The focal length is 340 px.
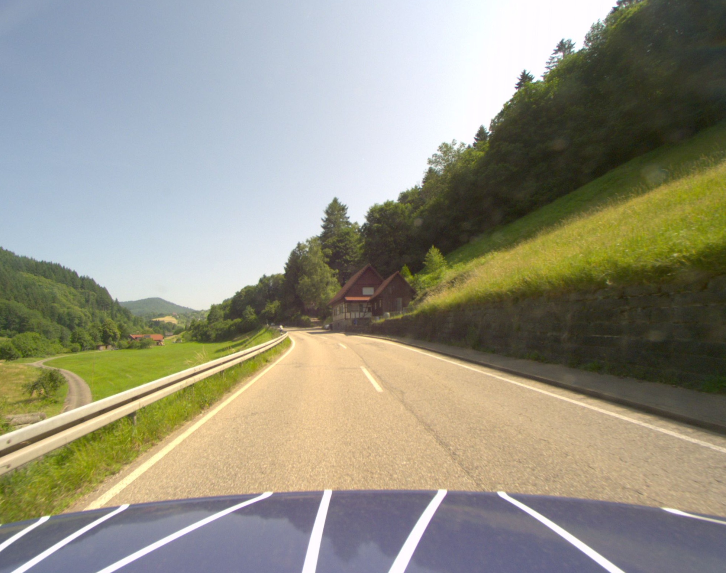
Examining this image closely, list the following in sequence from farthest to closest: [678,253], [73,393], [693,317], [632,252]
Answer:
[73,393], [632,252], [678,253], [693,317]

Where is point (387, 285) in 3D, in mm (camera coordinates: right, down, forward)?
(2391, -12, 36377)

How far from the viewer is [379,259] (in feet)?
215

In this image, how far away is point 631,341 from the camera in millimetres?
7820

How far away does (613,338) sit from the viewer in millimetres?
8266

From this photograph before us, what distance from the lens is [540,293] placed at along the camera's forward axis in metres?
11.2

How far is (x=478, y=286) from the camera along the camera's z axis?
16.1m

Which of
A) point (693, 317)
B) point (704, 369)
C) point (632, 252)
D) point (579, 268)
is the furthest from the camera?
point (579, 268)

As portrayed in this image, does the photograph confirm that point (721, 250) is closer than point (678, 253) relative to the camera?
Yes

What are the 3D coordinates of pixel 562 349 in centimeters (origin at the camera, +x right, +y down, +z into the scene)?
(542, 178, 979)

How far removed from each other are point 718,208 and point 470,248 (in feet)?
158

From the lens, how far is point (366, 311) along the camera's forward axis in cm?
4520

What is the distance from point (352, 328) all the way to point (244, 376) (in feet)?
105

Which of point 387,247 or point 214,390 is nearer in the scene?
point 214,390

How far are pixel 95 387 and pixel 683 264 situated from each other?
69.2m

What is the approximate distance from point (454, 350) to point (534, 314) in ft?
16.0

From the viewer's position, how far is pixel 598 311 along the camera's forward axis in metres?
8.92

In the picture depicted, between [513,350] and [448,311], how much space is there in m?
6.94

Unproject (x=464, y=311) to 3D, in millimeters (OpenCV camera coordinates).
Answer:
(4800, 1253, 16939)

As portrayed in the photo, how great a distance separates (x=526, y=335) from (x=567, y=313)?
6.19 feet

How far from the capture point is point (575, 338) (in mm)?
9441

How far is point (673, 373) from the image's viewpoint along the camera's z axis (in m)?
6.82
